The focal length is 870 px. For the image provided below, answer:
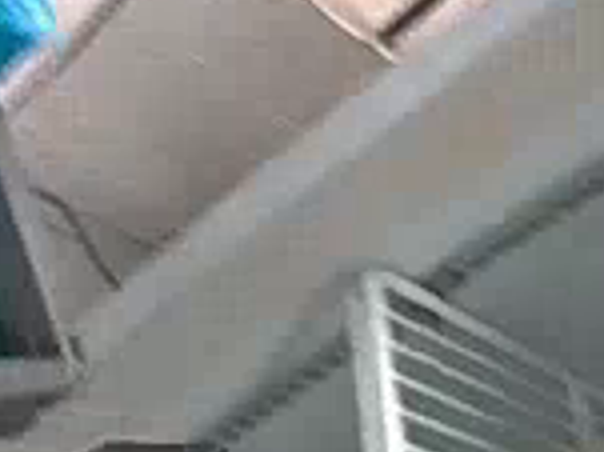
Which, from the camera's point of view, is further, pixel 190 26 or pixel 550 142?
pixel 190 26

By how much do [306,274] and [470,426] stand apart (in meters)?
0.10

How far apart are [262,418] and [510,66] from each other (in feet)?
0.86

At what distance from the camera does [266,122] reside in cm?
131.6

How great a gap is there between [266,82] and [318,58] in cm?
8.2

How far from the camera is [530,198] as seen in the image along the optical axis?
388 mm

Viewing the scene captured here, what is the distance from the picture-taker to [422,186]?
1.252 ft

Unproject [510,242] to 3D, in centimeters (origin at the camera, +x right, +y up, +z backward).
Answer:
(9.9, -0.8, -40.9)

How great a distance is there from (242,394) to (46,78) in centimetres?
87.8

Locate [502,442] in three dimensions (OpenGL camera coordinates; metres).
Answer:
(0.095, -0.104, -0.410)

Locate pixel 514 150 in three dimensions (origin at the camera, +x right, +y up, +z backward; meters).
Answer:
(0.091, 0.033, -0.366)

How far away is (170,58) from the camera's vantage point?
123.3 centimetres

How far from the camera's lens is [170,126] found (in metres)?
1.31

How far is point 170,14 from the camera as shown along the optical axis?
1186mm

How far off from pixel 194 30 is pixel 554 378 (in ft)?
2.79

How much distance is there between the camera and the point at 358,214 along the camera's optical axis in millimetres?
394

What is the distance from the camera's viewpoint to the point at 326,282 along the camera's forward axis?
0.43 metres

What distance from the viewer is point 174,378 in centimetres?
47.6

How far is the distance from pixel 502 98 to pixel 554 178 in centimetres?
5.5

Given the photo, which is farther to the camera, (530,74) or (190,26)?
(190,26)
